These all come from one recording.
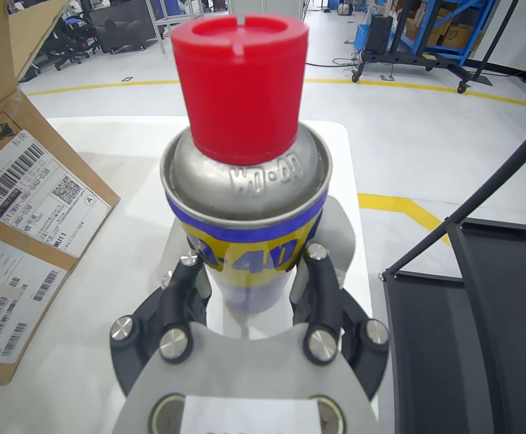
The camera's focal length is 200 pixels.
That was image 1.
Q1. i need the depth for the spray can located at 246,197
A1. 0.061 metres

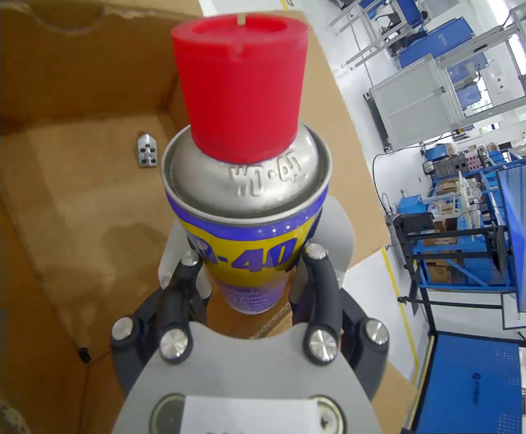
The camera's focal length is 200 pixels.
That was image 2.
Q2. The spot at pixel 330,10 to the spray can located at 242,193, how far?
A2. 3.691 metres

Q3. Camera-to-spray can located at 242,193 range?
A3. 0.061 metres

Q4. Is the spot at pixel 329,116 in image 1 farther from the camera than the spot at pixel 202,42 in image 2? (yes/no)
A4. yes

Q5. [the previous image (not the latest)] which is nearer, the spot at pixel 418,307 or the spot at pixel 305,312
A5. the spot at pixel 305,312

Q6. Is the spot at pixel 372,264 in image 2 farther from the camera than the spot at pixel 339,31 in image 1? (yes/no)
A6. no

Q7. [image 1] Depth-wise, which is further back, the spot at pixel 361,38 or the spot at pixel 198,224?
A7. the spot at pixel 361,38

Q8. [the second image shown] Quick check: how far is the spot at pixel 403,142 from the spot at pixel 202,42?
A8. 3.365 metres

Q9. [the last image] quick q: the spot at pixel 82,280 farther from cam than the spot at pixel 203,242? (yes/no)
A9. yes

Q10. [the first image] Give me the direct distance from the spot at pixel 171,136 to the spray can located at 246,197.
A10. 0.343 metres

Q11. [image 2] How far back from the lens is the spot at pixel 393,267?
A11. 2.147 metres

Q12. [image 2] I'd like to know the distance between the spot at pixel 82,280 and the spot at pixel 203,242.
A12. 0.234 metres

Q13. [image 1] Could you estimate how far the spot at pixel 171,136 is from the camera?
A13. 0.345 metres

